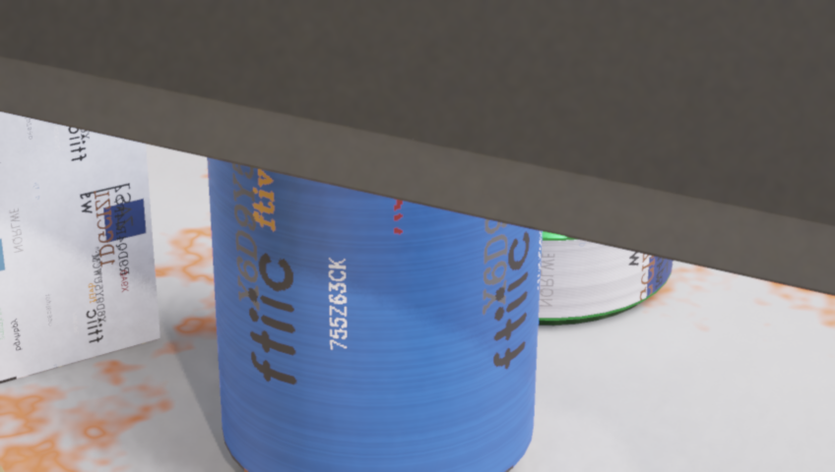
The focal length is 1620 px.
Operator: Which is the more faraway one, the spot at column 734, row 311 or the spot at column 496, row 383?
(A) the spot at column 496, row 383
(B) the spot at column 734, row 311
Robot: B
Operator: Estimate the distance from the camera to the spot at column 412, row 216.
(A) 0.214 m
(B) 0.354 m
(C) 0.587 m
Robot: B
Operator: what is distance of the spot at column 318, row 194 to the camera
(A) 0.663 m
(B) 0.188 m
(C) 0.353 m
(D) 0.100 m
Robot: C
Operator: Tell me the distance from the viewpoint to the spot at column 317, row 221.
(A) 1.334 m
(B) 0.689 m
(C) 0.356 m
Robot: C
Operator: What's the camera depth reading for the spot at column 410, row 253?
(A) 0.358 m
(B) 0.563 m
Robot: A
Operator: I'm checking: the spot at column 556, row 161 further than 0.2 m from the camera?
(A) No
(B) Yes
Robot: B
